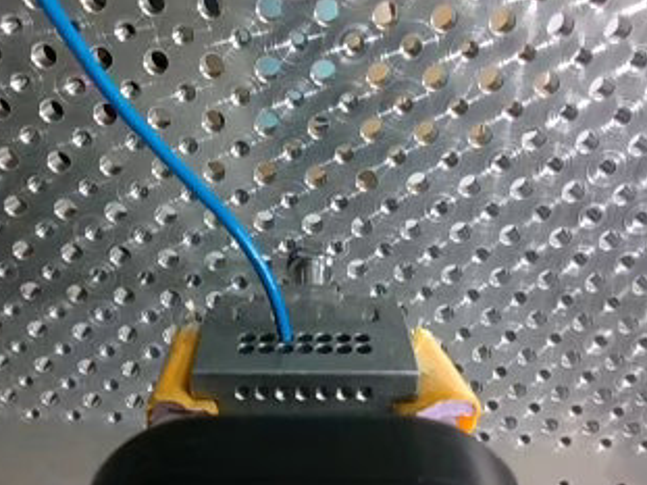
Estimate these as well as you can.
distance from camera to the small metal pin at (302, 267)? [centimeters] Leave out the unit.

25.7

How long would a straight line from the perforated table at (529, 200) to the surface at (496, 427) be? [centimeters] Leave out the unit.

12.0

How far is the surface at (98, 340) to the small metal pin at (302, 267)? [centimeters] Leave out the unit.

10.3

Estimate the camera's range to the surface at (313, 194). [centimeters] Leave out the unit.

25.0

